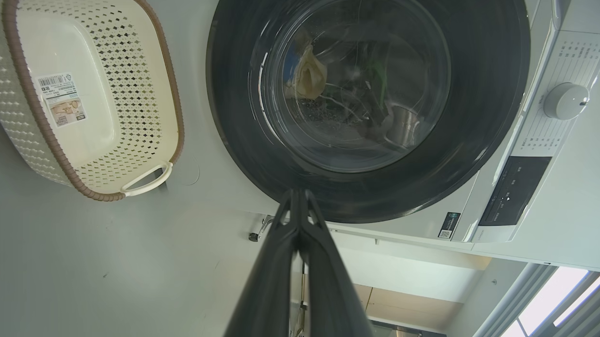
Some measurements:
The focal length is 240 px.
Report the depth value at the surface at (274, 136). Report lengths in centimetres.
44.2 centimetres
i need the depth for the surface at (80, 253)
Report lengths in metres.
0.436 metres
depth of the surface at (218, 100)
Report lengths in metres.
0.394 metres
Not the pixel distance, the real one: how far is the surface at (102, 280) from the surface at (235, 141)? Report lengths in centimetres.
43.0 centimetres
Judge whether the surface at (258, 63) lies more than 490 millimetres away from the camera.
no
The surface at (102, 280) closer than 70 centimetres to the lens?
yes
